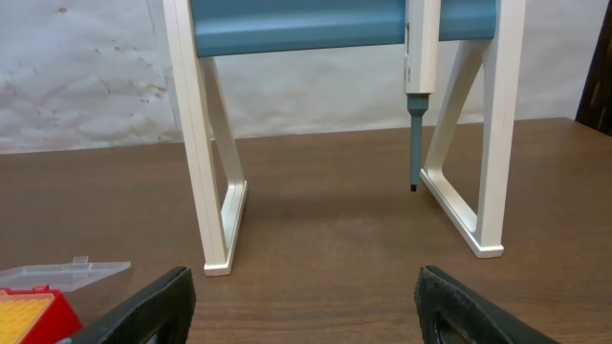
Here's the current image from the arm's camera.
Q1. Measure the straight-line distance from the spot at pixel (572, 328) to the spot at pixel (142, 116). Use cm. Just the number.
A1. 66.6

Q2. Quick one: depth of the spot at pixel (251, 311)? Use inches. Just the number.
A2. 11.2

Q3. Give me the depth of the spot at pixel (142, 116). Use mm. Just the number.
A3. 591

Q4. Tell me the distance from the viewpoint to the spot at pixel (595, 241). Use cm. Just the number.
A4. 33.0

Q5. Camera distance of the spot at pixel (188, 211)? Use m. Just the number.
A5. 0.419

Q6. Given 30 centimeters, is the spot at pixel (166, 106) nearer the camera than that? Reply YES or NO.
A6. NO

